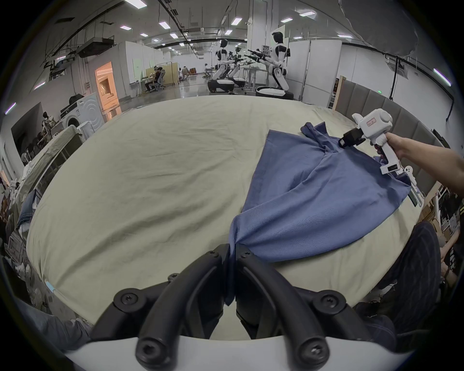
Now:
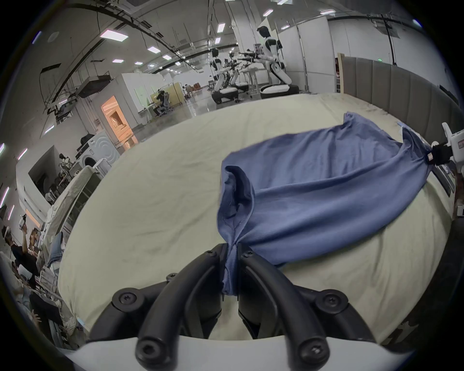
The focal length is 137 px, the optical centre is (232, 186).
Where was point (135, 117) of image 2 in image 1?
[125, 88]
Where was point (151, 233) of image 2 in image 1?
[161, 179]
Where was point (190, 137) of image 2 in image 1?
[195, 111]
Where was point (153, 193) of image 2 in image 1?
[160, 148]
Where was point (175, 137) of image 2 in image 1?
[177, 109]
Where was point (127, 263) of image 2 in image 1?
[128, 208]
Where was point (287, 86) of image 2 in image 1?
[283, 92]
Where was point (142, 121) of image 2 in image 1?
[131, 94]
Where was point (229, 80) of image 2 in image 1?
[228, 73]
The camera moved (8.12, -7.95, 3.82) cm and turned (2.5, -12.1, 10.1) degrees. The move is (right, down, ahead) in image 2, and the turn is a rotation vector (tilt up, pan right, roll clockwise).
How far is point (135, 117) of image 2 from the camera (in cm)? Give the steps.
Same point in image 1: (125, 88)
Lens distortion: too large to triangulate
Depth ~ 523.1 cm
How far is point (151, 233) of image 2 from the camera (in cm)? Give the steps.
Same point in image 1: (161, 179)
Lens distortion: too large to triangulate
Depth ~ 24.5 cm
